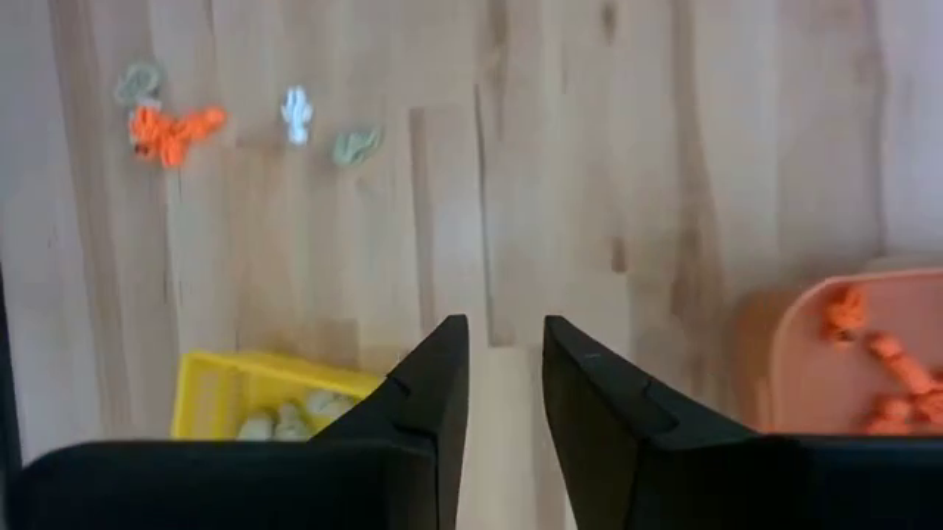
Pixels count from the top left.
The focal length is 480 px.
gap between jaw tips and the orange bin at <853, 354>?
A: 27.0 cm
B: 52.0 cm
A
